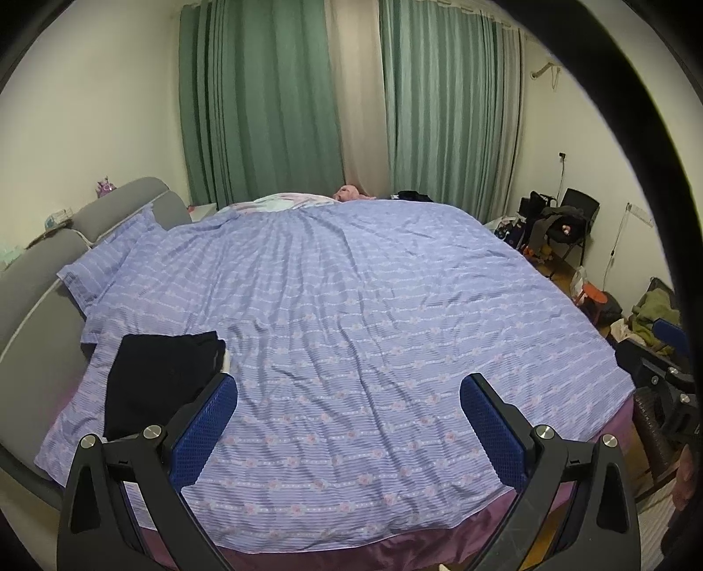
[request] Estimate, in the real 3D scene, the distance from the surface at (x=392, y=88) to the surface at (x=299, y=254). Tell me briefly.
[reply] Around 6.2 ft, point to point.
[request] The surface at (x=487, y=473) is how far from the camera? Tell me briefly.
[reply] 1.3 ft.
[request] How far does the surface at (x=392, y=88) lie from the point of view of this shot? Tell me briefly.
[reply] Close to 5.9 ft.
